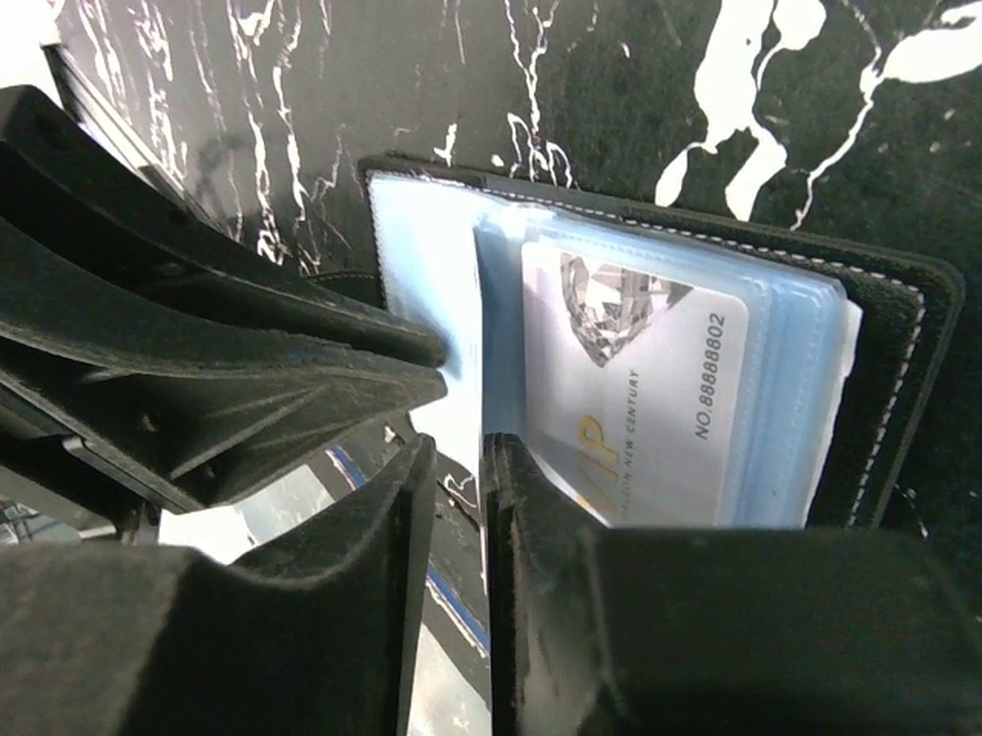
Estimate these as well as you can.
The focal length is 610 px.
Can you work out the 3D position of the white card relative to the camera? Please use x forward, y right, z down and give the numbers in m.
[0.118, 0.028, -0.004]
